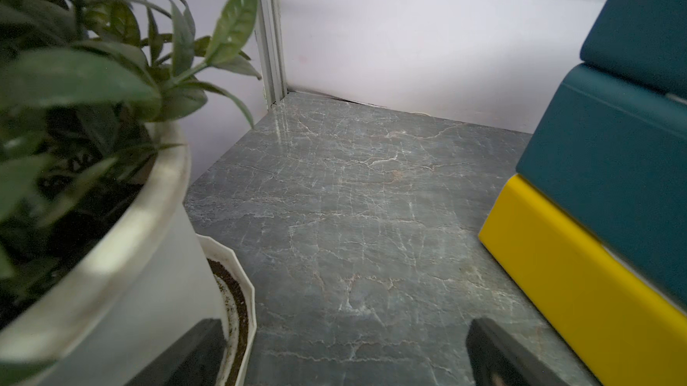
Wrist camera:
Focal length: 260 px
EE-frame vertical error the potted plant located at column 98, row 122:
67 millimetres up
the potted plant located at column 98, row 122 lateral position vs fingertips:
77 millimetres to the left
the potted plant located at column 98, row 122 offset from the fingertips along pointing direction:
20 millimetres
